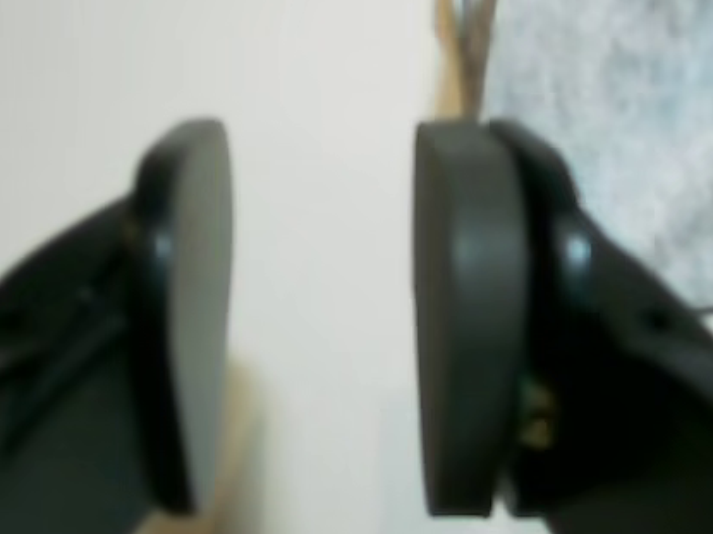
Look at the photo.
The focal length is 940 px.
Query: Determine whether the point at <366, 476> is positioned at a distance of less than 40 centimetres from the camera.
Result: Yes
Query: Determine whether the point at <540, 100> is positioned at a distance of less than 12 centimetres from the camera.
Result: No
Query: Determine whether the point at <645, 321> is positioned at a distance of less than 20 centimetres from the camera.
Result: Yes
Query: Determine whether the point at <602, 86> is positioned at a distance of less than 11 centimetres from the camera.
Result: No
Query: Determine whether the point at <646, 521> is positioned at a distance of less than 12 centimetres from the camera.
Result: Yes
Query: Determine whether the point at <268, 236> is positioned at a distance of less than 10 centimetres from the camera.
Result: No
